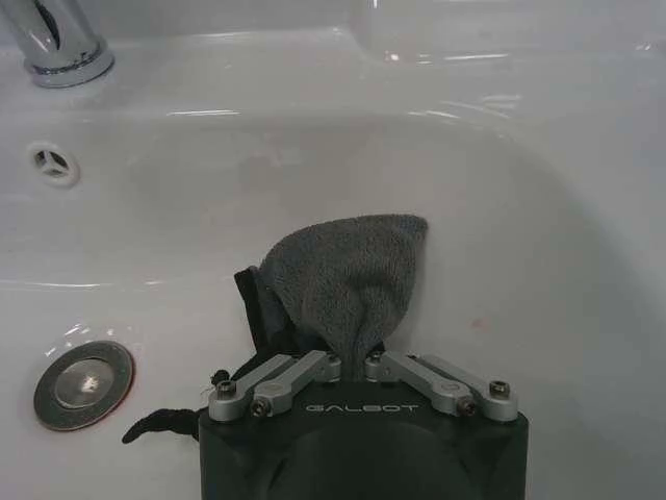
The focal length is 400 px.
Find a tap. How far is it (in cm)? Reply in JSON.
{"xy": [66, 54], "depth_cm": 21.6}
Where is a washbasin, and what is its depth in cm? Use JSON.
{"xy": [202, 197], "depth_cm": 25.1}
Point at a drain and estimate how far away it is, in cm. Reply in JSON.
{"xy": [86, 382], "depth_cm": 25.5}
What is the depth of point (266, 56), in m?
0.221
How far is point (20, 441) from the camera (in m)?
0.240
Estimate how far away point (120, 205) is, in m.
0.259
